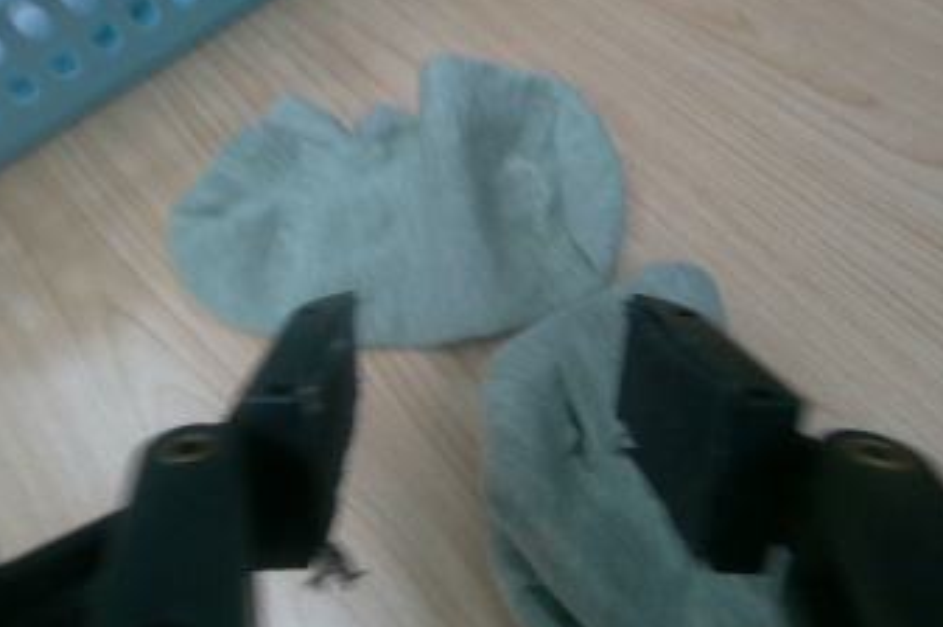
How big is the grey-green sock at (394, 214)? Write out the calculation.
Real size ≈ 12.7 cm
Edge pixels: (181, 272), (613, 156)
Size in pixels = √((613 − 181)² + (272 − 156)²) = 447 px
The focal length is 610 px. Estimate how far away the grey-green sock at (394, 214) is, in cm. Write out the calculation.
Depth = focal length × real size ÷ size in pixels = 610 × 12.7 ÷ 447 = 17.3 cm
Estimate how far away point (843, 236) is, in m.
0.177
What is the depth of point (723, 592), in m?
0.119
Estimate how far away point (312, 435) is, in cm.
7.3
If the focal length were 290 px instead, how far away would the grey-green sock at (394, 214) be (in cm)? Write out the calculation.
Depth = focal length × real size ÷ size in pixels = 290 × 12.7 ÷ 447 = 8.2 cm
